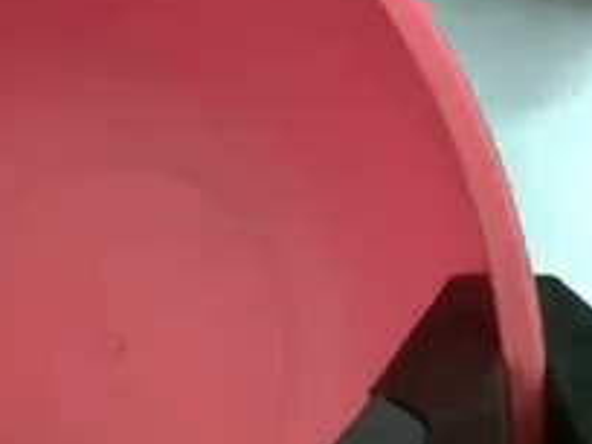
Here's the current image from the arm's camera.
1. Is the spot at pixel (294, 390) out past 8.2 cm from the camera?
yes
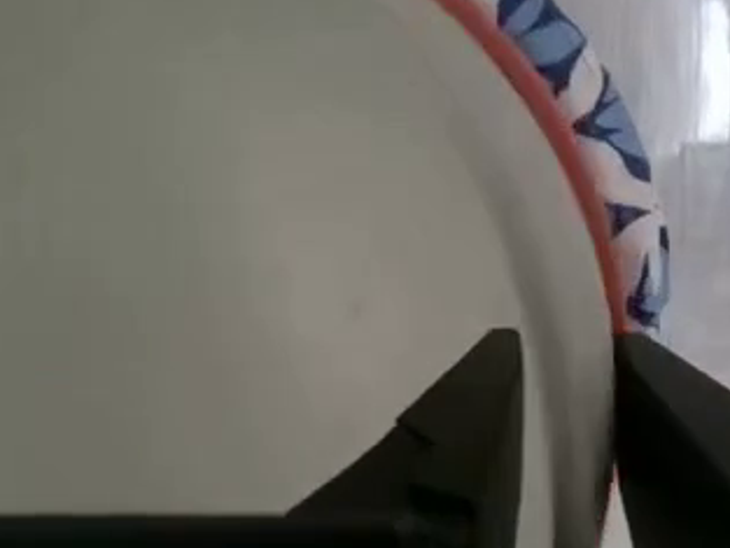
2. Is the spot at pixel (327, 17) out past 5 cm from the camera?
yes
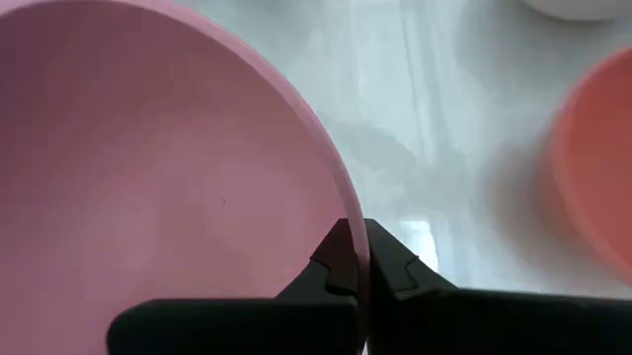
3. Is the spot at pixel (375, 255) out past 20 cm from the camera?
no
